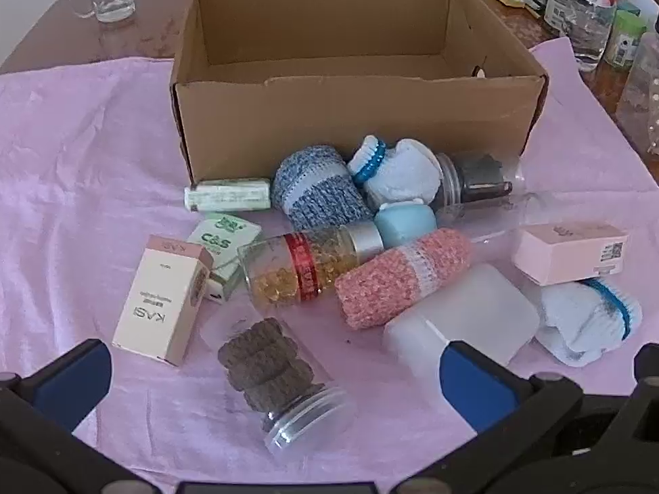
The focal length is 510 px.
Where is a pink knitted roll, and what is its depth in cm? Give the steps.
Position in the image: (381, 288)
Edge pixels: (343, 310), (469, 242)
Size in pixels = sqrt((469 - 343)**2 + (310 - 242)**2) = 143 px
Actual size ~ 8.6 cm
Distance from the camera = focal length * actual size / size in pixels = 510 * 8.6 / 143 = 30.7 cm
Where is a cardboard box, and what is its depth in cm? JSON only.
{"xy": [389, 83], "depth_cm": 34.3}
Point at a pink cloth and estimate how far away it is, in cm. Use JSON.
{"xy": [13, 257], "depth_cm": 37.9}
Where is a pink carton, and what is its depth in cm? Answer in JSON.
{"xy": [554, 251], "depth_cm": 27.9}
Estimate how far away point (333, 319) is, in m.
0.334
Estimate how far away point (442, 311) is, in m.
0.288
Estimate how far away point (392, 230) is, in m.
0.334
